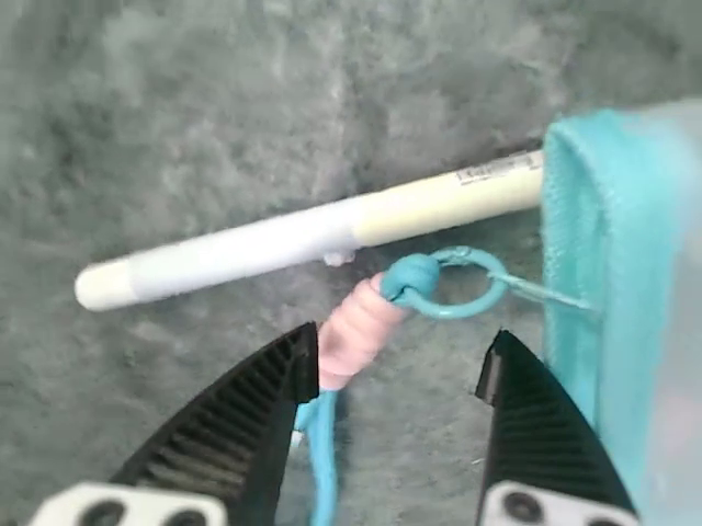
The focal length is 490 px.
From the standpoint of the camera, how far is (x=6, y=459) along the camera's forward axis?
0.160 m

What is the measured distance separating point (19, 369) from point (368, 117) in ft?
0.408

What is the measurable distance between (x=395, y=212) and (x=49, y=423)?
12.8 cm

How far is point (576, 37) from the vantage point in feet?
0.338

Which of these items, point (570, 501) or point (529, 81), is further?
point (529, 81)

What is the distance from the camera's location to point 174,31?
0.341 feet

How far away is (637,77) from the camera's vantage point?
10.6 centimetres

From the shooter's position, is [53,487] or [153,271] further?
[53,487]

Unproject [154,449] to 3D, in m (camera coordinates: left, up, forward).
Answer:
(0.036, -0.032, 0.085)

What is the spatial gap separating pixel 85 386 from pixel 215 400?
0.234 feet

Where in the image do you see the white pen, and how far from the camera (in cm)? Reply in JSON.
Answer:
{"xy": [307, 236], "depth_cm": 11.5}

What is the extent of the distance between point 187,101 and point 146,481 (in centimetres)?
7.7

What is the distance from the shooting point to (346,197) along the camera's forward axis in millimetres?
119

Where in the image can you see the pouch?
(587, 274)

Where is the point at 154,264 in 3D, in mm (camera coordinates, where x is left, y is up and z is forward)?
(51, 0, 121)

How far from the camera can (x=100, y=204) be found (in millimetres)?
121

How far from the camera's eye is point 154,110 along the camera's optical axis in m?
0.111

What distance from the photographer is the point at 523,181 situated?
0.356ft

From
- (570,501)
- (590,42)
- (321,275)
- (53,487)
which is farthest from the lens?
(53,487)
